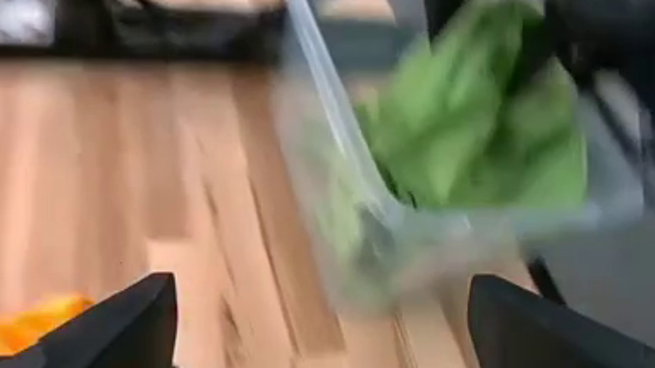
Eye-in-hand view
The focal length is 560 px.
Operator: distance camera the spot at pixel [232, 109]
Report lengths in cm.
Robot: 52.1 cm
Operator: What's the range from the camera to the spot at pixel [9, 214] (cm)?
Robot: 38.9 cm
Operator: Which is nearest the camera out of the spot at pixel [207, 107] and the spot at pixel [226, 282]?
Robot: the spot at pixel [226, 282]
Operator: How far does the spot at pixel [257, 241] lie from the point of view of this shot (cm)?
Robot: 43.5 cm
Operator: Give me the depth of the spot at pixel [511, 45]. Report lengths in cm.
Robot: 35.9 cm
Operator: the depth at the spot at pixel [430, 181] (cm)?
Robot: 37.0 cm
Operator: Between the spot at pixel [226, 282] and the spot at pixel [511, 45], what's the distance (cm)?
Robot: 25.0 cm
